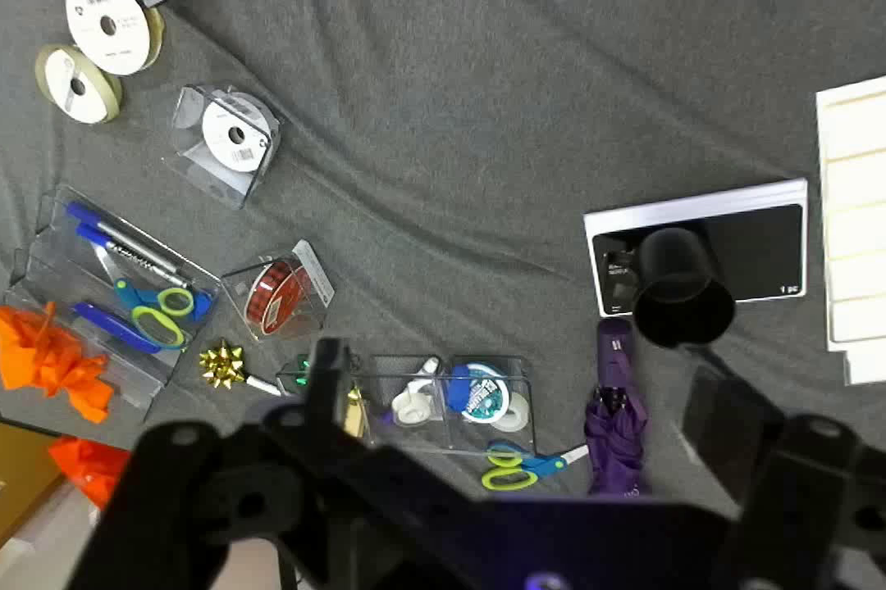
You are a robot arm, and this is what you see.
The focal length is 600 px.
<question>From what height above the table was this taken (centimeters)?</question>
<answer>It's 61.5 cm up.</answer>
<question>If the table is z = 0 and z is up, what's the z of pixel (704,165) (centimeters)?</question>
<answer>Its height is 0.0 cm.</answer>
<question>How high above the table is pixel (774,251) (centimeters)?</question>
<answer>It's 1.8 cm up.</answer>
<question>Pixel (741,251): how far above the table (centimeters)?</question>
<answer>It's 1.9 cm up.</answer>
